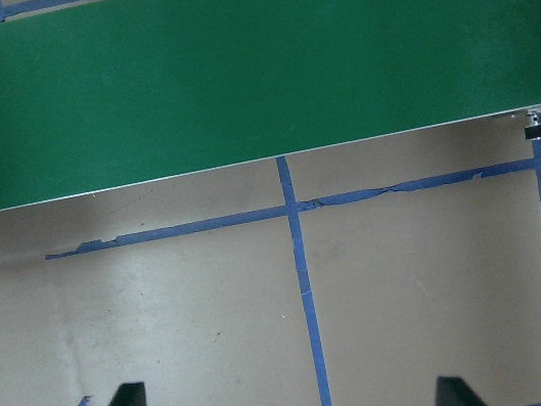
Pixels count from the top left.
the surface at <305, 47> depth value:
15.1 inches
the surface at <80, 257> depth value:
18.4 inches
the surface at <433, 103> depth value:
15.2 inches
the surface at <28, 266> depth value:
18.4 inches
